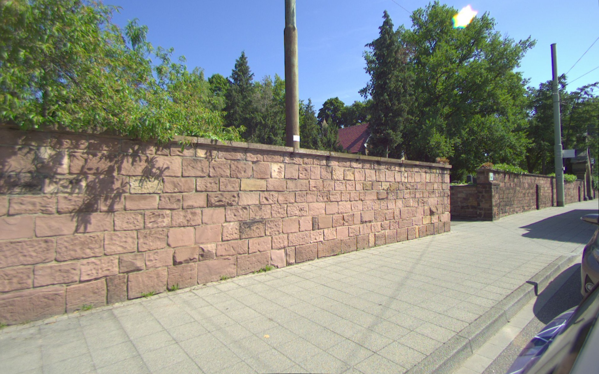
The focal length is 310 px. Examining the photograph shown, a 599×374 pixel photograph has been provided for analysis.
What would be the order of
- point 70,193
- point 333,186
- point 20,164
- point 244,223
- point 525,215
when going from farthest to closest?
point 525,215, point 333,186, point 244,223, point 70,193, point 20,164

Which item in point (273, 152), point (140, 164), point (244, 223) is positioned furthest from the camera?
point (273, 152)

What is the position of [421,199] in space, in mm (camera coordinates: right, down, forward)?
(3343, 413, 8197)

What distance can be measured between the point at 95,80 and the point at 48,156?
2.97 ft

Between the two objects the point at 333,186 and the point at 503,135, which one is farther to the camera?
the point at 503,135

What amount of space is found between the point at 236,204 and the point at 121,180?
1546 mm

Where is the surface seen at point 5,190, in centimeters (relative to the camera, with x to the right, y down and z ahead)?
(-278, 6, 297)

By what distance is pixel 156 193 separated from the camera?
3.88 m

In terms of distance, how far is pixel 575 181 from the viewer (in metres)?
25.0

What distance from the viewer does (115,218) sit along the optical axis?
357cm

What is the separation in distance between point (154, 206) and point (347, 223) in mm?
3730

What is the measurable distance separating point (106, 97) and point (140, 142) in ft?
1.95

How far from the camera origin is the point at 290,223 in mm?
5268

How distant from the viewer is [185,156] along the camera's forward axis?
4.13m

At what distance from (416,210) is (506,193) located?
8620 millimetres

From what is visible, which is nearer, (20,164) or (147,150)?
(20,164)

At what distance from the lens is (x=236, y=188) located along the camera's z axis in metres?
4.60

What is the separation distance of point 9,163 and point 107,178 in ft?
2.75

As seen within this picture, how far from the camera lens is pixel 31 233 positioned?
3089mm

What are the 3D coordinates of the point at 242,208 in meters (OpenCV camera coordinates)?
(-0.80, 0.37, 4.69)

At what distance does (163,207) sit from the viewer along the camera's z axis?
3.91m

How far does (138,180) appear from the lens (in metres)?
3.73

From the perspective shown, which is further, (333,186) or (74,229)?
(333,186)
